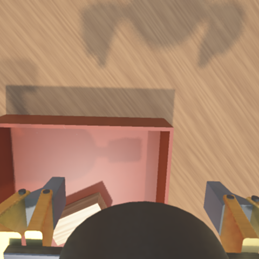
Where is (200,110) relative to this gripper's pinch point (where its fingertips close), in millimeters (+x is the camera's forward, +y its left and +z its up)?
(146, -90, 72)

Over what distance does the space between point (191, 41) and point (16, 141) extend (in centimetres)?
26.1

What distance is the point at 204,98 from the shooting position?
0.317 meters

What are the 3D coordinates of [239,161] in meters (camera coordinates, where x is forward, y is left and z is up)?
(0.340, -0.152, -0.044)

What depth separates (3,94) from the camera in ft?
0.993

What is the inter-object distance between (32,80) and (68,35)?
73 millimetres

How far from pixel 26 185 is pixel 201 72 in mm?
282

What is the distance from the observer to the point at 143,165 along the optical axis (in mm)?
331

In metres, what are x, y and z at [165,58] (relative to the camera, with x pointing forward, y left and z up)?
(0.303, -0.045, 0.089)

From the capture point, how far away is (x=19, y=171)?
1.065 feet

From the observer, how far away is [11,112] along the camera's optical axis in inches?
12.15

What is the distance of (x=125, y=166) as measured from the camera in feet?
1.084

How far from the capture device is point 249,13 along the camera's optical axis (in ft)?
0.972

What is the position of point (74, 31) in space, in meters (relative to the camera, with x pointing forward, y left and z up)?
(0.290, 0.067, 0.120)

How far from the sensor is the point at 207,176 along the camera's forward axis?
343mm

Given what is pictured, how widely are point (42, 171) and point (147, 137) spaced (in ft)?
0.500

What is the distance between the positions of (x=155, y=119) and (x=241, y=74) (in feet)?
0.404

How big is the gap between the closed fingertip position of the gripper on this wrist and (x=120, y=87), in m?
0.168

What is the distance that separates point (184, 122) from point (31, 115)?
0.663ft

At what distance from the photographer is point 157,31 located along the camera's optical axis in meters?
0.295
